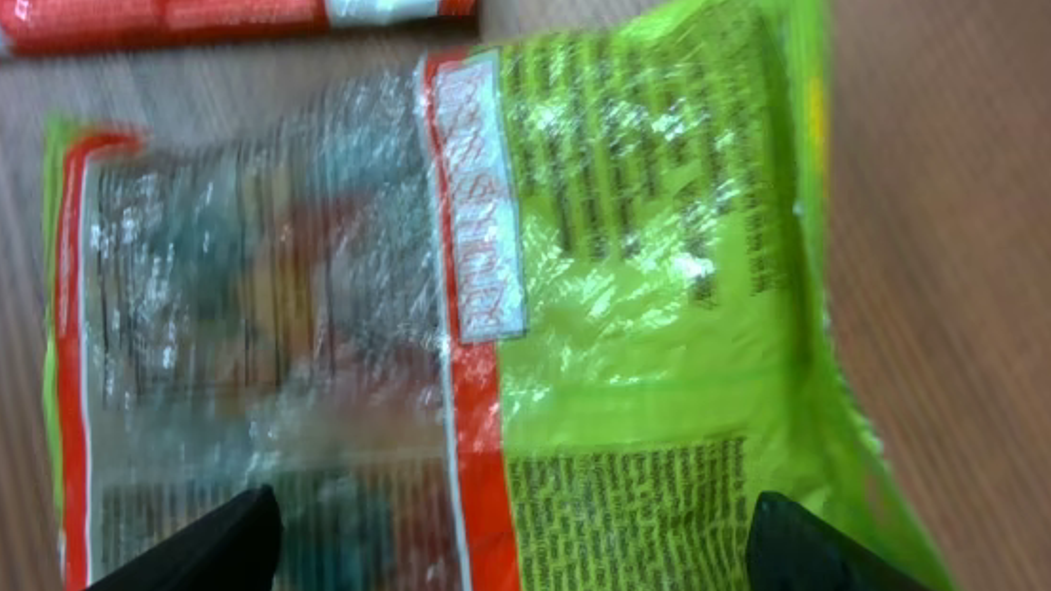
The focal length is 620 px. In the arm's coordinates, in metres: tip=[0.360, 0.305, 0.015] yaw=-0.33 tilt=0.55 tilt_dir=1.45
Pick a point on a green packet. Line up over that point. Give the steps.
Green packet: at (439, 306)
Where the gripper would land: (516, 512)
Error right in the image: about -0.014 m
Error up in the image: about 0.034 m
Image right, in the arm's axes = (cos(yaw), sin(yaw)) = (cos(-0.33), sin(-0.33)) = (0.946, -0.324)
Image up, in the arm's axes = (-sin(yaw), cos(yaw)) = (0.324, 0.946)
Move = error right * image right + error up * image up = -0.014 * (0.946, -0.324) + 0.034 * (0.324, 0.946) = (-0.002, 0.037) m
New position = tip + move = (0.360, 0.305) + (-0.002, 0.037) = (0.358, 0.342) m
Length of the move = sqrt((-0.002)^2 + 0.037^2) = 0.037 m
Lined up to begin with (within 0.02 m)? 0.037 >= 0.02, so no
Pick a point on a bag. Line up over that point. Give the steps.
Bag: at (27, 4)
Where the gripper would land: (516, 512)
Error right in the image: about -0.118 m
Error up in the image: about 0.107 m
Image right, in the arm's axes = (cos(yaw), sin(yaw)) = (cos(-0.33), sin(-0.33)) = (0.946, -0.324)
Image up, in the arm's axes = (-sin(yaw), cos(yaw)) = (0.324, 0.946)
Move = error right * image right + error up * image up = -0.118 * (0.946, -0.324) + 0.107 * (0.324, 0.946) = (-0.077, 0.139) m
New position = tip + move = (0.360, 0.305) + (-0.077, 0.139) = (0.283, 0.444) m
Length of the move = sqrt((-0.077)^2 + 0.139^2) = 0.159 m
Lined up to begin with (within 0.02 m)? 0.159 >= 0.02, so no
